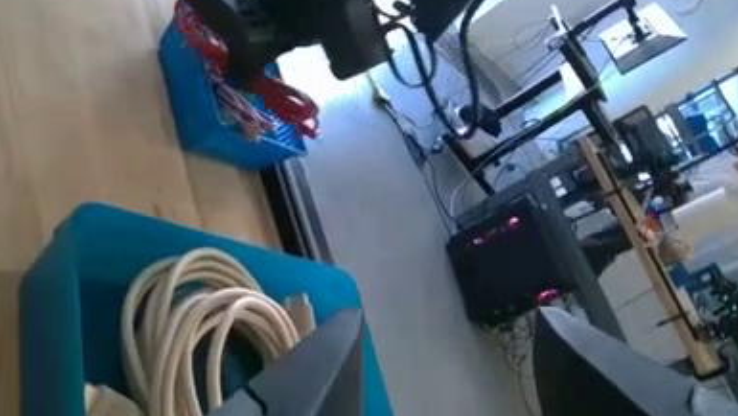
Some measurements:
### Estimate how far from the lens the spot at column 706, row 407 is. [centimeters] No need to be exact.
7 cm

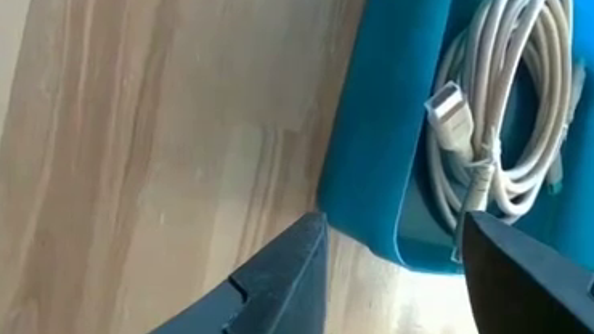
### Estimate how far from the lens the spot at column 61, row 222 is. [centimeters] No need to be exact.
21 cm

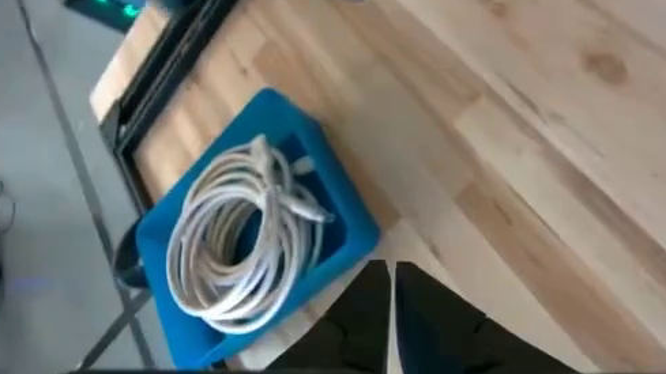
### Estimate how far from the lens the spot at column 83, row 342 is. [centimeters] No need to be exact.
230 cm

